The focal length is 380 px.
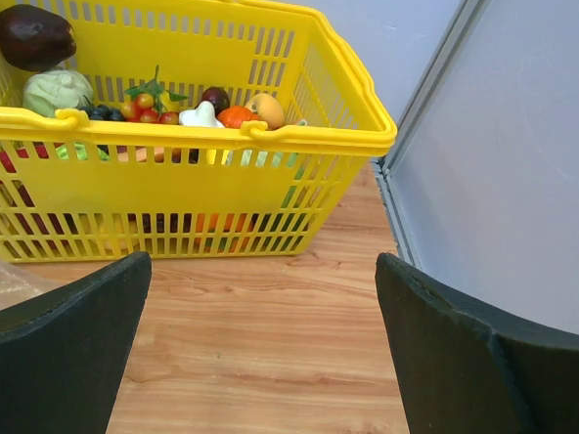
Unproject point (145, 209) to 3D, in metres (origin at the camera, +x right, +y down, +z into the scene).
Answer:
(-0.153, -0.008, 0.398)

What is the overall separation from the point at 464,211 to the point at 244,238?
0.323 m

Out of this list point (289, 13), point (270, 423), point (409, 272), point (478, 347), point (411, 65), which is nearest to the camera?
point (478, 347)

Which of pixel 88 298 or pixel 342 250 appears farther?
pixel 342 250

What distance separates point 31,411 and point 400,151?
2.478 ft

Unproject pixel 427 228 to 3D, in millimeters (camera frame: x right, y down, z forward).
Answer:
(232, 19, 645)

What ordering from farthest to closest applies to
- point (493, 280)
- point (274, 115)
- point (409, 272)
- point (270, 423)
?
point (274, 115)
point (493, 280)
point (270, 423)
point (409, 272)

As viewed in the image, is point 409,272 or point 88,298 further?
point 409,272

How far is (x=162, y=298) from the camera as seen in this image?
0.461 metres

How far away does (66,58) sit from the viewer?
480 mm

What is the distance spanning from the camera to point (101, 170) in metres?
0.339

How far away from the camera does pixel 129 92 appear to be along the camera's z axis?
1.664 feet

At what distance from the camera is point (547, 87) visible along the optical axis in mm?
446

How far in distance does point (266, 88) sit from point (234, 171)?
302 millimetres

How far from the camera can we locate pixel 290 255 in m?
0.553

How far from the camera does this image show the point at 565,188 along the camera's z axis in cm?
41.1

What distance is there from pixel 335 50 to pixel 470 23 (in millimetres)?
251

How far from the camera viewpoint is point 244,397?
1.342 ft

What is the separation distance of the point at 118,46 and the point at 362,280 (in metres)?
0.481

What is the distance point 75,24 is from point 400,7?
477mm

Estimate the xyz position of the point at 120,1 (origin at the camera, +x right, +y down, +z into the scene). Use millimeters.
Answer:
(-224, -286, 489)

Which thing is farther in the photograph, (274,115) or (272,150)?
(274,115)

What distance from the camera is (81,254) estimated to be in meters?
0.448
